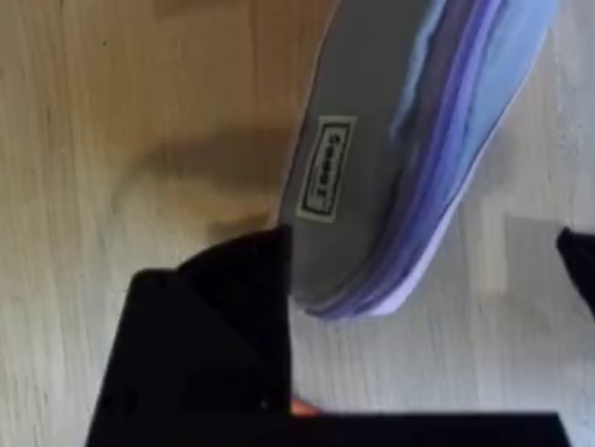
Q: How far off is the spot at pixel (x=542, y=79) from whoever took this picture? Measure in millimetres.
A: 264
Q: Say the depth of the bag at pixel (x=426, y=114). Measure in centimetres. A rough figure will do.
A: 19
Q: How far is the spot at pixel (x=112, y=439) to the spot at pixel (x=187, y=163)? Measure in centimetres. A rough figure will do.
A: 19
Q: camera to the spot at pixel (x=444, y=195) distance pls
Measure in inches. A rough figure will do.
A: 8
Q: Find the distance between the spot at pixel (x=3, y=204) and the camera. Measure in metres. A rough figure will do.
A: 0.28
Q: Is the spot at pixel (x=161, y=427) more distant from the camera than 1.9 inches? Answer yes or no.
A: Yes
